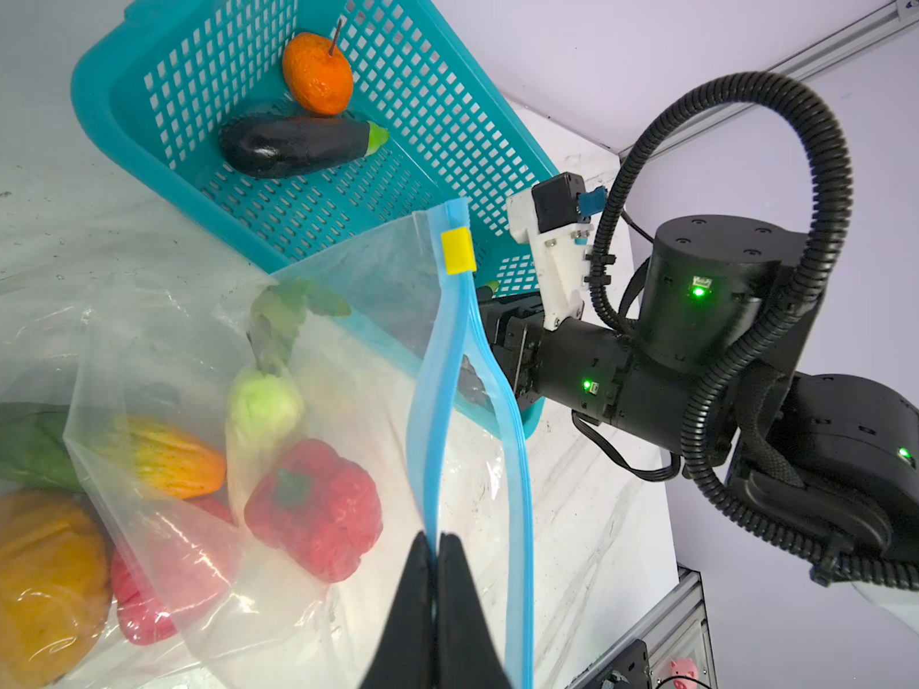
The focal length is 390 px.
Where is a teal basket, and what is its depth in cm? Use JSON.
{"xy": [185, 63], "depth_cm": 23.6}
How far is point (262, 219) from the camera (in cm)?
32.3
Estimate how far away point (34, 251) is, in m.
0.238
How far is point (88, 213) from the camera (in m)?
0.255
